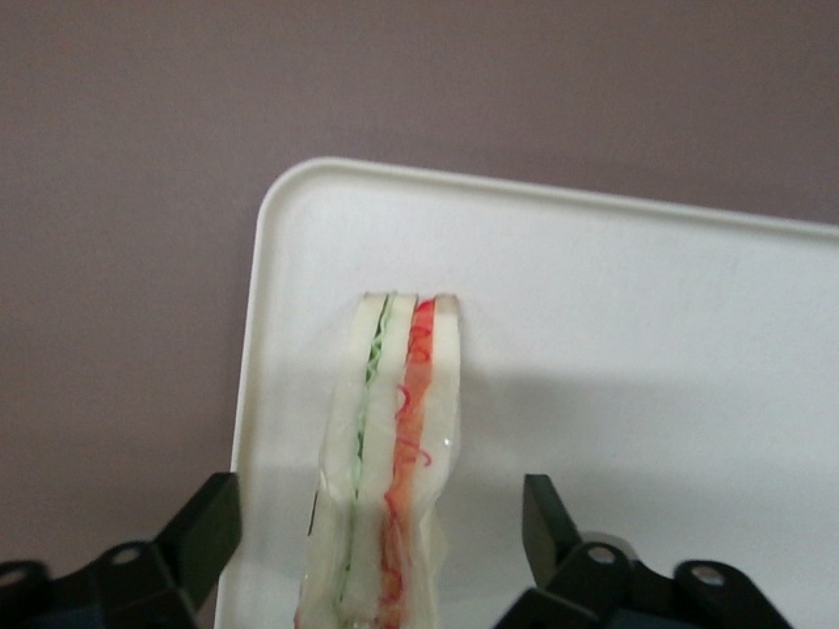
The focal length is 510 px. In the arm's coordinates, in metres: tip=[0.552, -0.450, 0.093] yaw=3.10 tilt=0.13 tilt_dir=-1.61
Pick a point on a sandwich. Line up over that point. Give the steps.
Sandwich: pixel (390, 459)
Spot straight below the gripper: (390, 456)
Gap right in the image ~ -0.001 m
Gap up in the image ~ -0.001 m
Image right, in the arm's axes = (cos(yaw), sin(yaw)) = (cos(3.10), sin(3.10)) = (-0.999, 0.042)
Image up, in the arm's axes = (-sin(yaw), cos(yaw)) = (-0.042, -0.999)
Move = gap right * image right + gap up * image up = -0.001 * (-0.999, 0.042) + (-0.001) * (-0.042, -0.999) = (0.001, 0.001) m
New position = tip + move = (0.552, -0.450) + (0.001, 0.001) = (0.553, -0.449) m
Length of the move = sqrt(0.001**2 + 0.001**2) = 0.001 m
Lined up before moving (within 0.02 m)? 0.001 < 0.02, so yes
